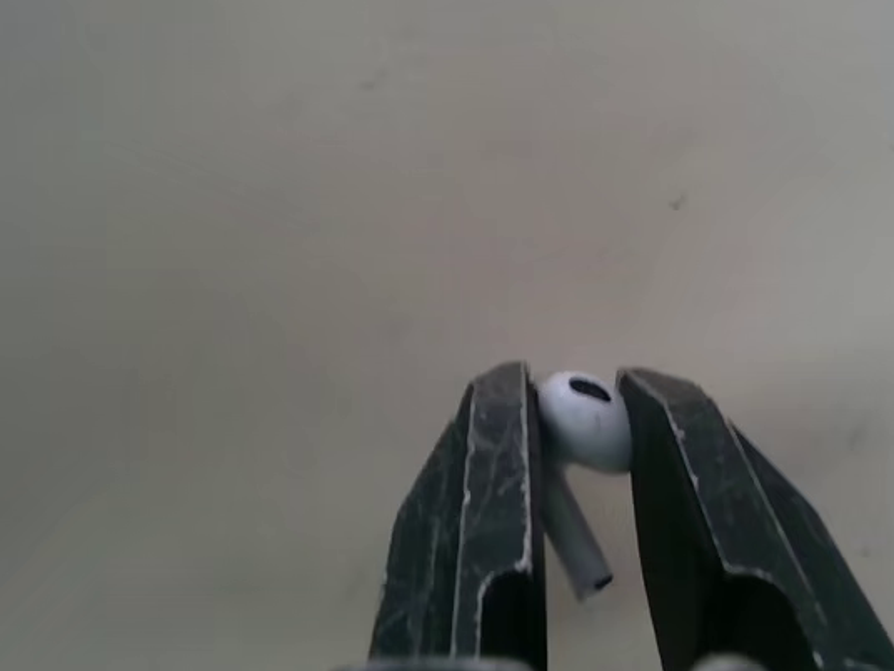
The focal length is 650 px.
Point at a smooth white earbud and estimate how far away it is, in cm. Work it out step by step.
Position in the image: (584, 409)
Opposite edges: (585, 374), (585, 466)
Size in pixels = 466 - 374 = 92 px
Actual size: about 1.3 cm
Depth = focal length * actual size / size in pixels = 650 * 1.3 / 92 = 9.2 cm
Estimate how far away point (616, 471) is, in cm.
8.9
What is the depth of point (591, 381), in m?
0.094
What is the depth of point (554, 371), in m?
0.111
